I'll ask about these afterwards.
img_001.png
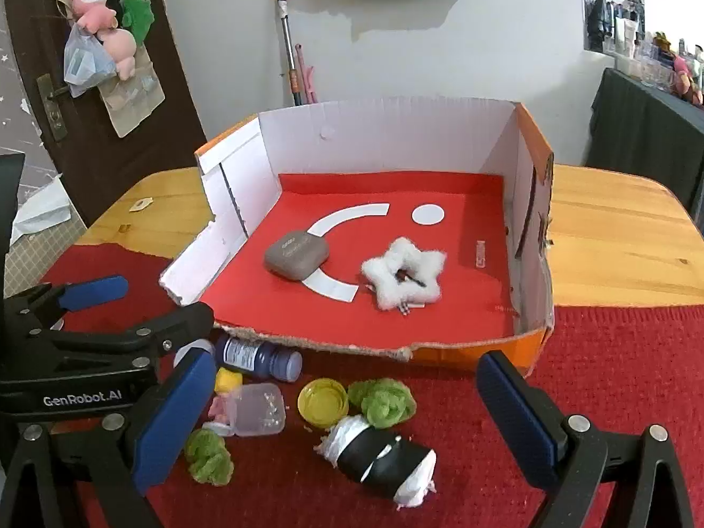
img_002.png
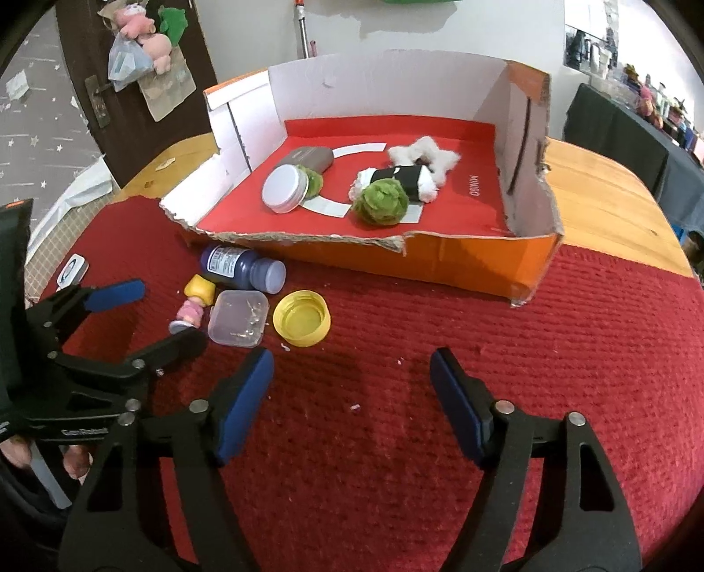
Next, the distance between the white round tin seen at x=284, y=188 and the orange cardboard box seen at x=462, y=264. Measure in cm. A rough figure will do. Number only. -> 14
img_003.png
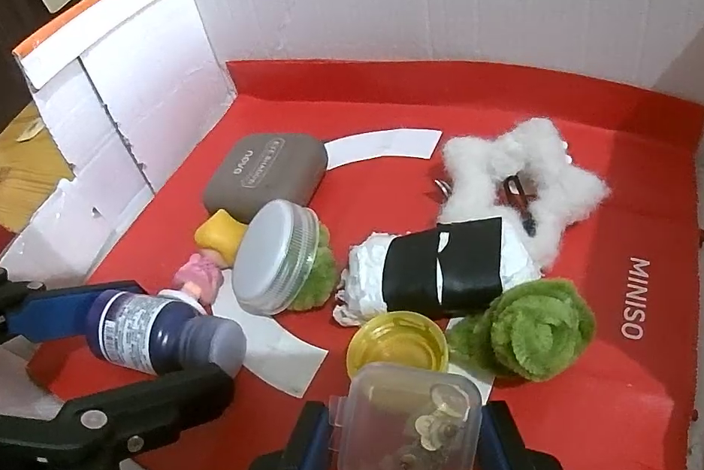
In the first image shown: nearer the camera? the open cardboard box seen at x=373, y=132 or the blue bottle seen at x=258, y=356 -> blue bottle
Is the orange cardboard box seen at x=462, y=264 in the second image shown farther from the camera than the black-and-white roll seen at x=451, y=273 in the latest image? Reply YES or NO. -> NO
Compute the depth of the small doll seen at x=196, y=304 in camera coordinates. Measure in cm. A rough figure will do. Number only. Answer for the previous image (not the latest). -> 15
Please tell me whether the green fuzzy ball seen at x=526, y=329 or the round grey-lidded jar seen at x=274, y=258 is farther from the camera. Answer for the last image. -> round grey-lidded jar
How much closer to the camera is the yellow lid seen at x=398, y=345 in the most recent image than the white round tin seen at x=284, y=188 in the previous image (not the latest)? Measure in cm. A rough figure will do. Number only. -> 6
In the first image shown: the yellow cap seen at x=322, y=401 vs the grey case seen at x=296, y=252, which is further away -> grey case
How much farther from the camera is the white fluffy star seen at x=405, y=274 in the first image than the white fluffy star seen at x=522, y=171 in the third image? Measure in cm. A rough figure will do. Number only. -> 9
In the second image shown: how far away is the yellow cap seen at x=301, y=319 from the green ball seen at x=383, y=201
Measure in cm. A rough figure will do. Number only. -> 9
